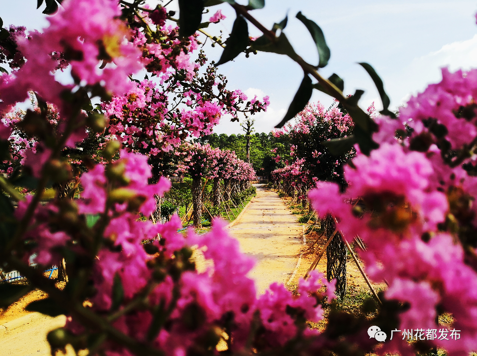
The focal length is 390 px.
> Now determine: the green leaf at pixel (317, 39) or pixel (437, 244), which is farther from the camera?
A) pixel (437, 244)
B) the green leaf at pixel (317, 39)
B)
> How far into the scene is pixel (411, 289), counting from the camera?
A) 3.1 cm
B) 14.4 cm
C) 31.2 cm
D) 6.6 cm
C)
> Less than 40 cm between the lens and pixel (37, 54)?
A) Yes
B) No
A)
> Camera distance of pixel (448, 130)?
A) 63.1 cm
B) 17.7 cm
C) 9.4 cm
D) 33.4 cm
D)
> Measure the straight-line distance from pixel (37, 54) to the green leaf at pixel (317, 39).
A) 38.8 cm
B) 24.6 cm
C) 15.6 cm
B)
